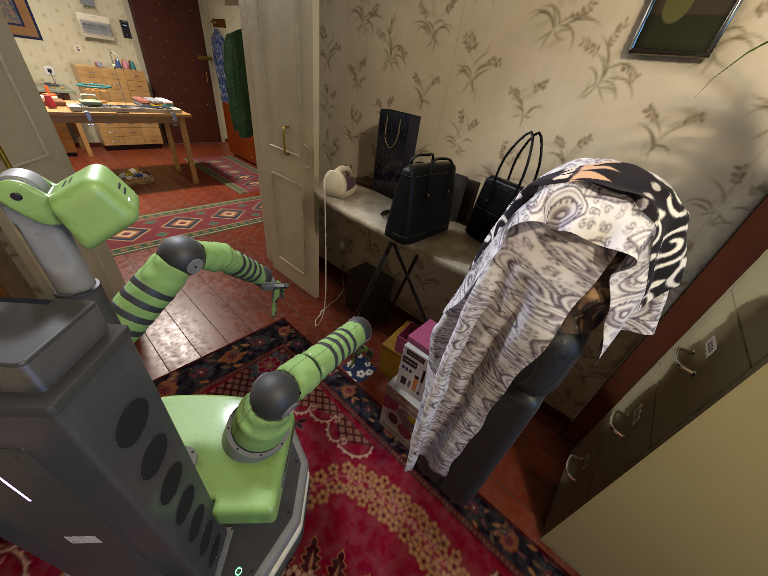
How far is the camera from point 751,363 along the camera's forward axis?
608 mm

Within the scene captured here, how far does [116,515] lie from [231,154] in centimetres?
560.9

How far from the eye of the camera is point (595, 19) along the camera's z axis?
963mm

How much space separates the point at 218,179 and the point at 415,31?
11.326 feet

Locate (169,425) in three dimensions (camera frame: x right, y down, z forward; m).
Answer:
(-0.364, 0.233, 0.505)

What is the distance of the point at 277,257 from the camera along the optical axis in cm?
228.6

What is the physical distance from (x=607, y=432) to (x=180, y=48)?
6.668m

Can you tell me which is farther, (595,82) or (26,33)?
(26,33)

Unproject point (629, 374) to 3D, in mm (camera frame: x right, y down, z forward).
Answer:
(998, 352, 1213)

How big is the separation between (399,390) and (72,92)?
5.273 m

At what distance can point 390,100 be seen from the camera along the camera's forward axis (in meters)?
1.559

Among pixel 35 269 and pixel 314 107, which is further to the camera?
pixel 314 107

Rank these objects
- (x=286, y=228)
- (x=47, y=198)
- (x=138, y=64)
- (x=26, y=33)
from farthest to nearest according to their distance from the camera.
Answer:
1. (x=138, y=64)
2. (x=26, y=33)
3. (x=286, y=228)
4. (x=47, y=198)

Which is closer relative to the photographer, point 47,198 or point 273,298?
point 47,198

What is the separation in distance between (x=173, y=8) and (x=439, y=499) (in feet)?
21.657

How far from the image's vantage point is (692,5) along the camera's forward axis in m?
0.822

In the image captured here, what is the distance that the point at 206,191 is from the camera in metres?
3.527

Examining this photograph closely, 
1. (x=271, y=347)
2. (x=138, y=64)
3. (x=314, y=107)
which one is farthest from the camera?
(x=138, y=64)

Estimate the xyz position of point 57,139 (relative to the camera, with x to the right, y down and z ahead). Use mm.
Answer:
(-1346, -612, 1229)

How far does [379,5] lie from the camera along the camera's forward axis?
141.7 centimetres

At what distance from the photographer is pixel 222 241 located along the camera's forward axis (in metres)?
2.640

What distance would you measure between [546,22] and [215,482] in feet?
5.751

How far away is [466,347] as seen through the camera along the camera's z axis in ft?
2.455
